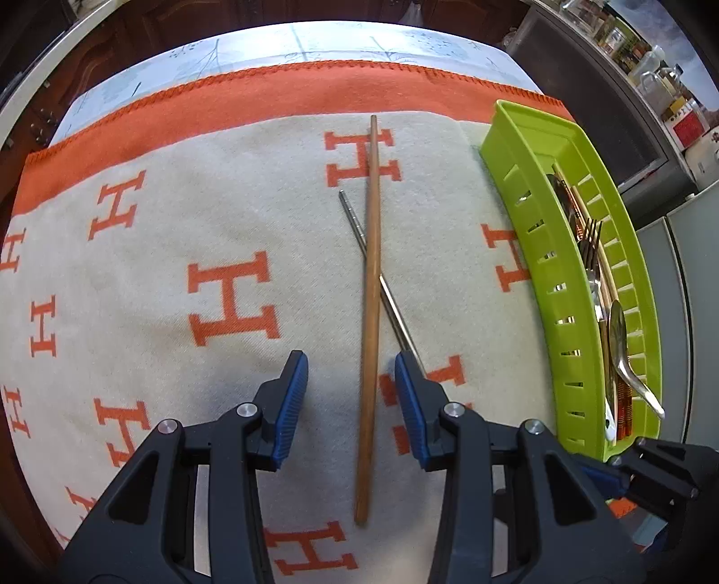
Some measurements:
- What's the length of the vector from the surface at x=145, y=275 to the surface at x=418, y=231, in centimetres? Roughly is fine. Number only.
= 15
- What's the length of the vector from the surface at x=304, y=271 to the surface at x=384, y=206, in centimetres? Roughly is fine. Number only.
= 6
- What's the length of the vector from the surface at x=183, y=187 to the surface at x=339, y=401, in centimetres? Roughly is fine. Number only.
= 15
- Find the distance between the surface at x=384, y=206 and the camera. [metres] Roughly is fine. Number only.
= 0.15
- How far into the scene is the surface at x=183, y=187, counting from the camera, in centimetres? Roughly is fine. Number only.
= 14
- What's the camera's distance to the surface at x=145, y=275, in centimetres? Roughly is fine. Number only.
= 12
